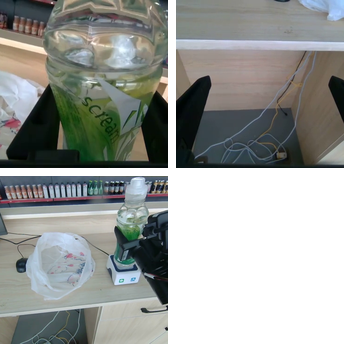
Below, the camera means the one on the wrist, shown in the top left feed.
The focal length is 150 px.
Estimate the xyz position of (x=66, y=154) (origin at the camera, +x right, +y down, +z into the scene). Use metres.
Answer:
(-0.007, 0.029, 0.063)

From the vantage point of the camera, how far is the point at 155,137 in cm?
8.1

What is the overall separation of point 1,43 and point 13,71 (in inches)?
6.37

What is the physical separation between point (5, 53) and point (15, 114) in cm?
26.7

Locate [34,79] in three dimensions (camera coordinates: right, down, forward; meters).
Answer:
(-0.187, -0.019, 0.588)

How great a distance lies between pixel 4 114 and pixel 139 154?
0.36m

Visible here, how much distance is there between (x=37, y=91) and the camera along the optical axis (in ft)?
1.39

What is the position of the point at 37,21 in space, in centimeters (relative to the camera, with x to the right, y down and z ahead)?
(-52.7, -71.4, 177.1)

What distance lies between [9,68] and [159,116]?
594mm

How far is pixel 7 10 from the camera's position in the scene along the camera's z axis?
1850 millimetres

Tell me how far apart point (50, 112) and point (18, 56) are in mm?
531

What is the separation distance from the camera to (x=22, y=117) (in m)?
0.39

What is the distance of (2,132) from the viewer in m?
0.35

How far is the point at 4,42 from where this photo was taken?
1.444ft

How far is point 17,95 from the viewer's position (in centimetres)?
42.3

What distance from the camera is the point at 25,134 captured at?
7.4 centimetres

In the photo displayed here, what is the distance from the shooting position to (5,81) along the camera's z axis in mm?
413
